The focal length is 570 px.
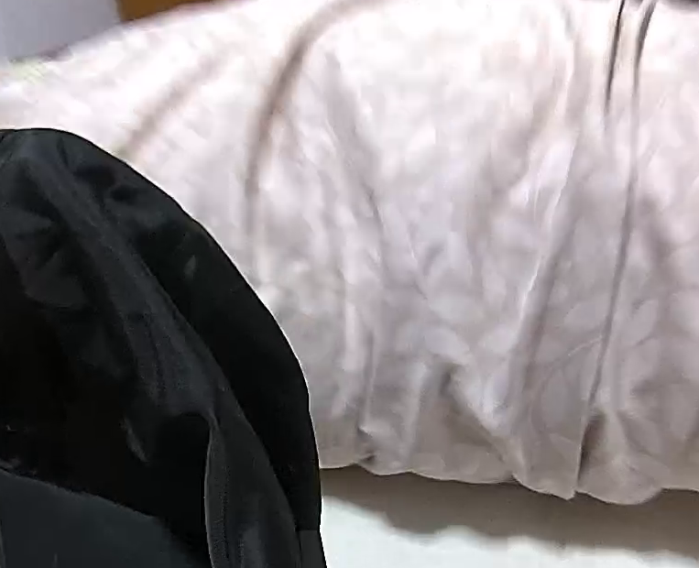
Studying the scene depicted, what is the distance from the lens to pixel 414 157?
0.285 metres

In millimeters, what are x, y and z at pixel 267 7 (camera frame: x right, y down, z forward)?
(-62, -247, 453)

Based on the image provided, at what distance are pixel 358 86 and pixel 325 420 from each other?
0.194 meters

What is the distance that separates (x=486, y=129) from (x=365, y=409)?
16.0 centimetres

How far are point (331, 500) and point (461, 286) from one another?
0.552 ft

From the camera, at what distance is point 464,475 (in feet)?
0.996

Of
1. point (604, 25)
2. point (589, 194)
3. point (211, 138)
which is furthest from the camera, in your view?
point (211, 138)

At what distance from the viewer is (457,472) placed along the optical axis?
0.300 meters

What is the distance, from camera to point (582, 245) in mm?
246

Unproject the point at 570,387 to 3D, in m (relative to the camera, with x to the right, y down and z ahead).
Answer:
(0.107, 0.045, 0.253)

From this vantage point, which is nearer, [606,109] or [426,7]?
[606,109]

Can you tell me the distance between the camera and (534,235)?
0.841 feet

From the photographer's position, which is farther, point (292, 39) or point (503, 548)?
point (292, 39)

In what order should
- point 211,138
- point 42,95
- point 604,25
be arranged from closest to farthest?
1. point 604,25
2. point 211,138
3. point 42,95

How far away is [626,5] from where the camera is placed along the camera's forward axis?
0.926ft

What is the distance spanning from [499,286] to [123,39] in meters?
0.416

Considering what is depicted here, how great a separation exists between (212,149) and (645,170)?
0.793 ft

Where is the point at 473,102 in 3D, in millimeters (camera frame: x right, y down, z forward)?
(66, -97, 283)

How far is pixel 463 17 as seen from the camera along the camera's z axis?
319 millimetres

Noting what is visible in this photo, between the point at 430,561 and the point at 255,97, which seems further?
the point at 255,97

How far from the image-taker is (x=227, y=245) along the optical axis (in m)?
0.316

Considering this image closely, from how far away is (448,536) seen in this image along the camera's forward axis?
311 millimetres

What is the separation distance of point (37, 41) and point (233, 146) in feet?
6.043
